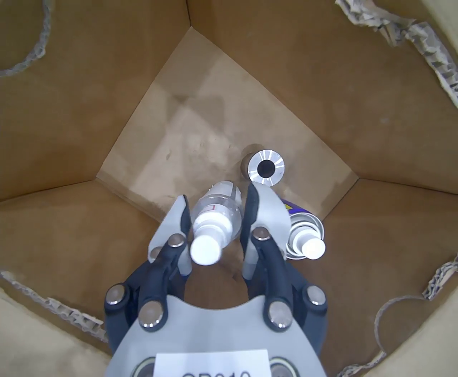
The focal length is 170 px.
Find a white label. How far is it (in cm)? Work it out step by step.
Position in the image: (213, 362)
Edge pixels: (155, 363), (269, 363)
Apparent span = 269 - 155 = 114 px
True span ≈ 3.2 cm
Distance = focal length × true span / apparent span = 170 × 3.2 / 114 = 4.8 cm
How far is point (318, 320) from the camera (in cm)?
6.3
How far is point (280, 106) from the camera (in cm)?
21.2
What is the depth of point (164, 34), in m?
0.158
